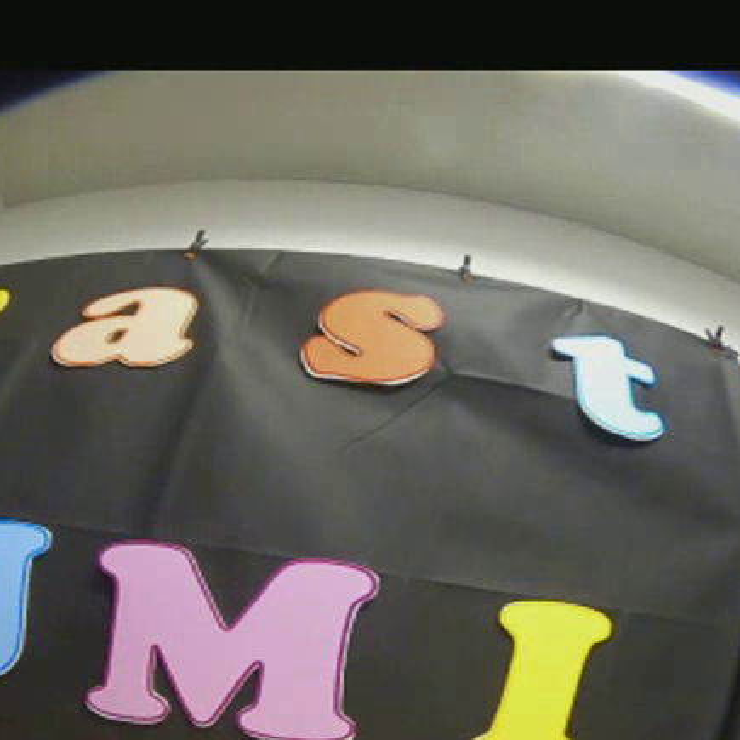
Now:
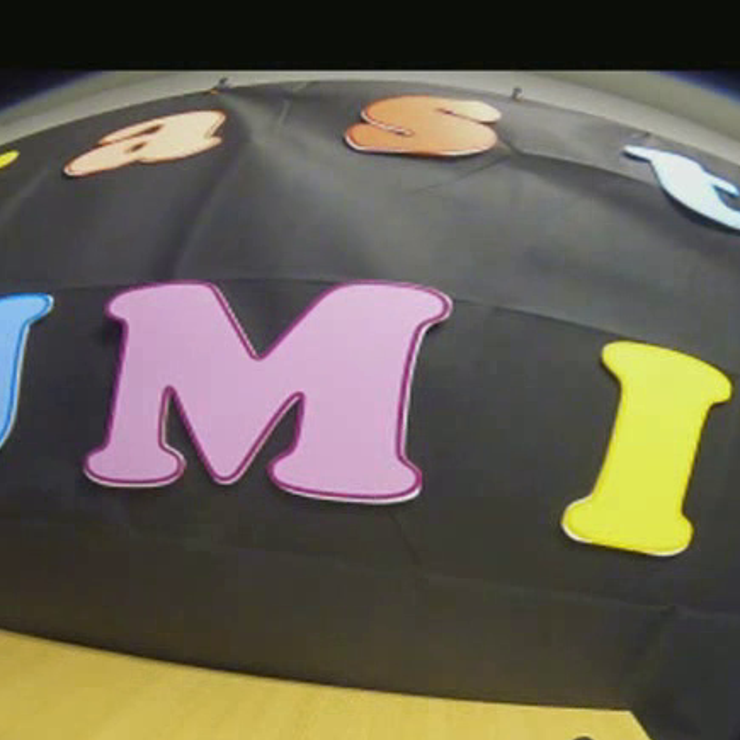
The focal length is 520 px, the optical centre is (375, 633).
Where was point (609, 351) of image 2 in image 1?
[506, 612]
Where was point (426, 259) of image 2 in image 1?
[361, 525]
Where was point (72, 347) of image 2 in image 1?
[70, 589]
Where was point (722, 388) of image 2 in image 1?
[602, 628]
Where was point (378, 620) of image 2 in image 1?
out of view
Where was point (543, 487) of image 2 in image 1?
[451, 727]
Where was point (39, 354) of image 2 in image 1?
[42, 590]
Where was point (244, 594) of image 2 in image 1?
out of view
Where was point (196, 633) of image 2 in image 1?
out of view
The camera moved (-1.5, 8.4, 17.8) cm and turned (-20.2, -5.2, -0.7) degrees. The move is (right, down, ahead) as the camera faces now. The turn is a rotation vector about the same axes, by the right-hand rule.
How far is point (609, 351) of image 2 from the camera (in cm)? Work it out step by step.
Same point in image 1: (506, 612)
Lens distortion: too large to triangulate
Depth ≈ 43.7 cm
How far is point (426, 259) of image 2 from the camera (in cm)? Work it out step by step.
Same point in image 1: (361, 525)
Lens distortion: too large to triangulate
Depth ≈ 39.6 cm
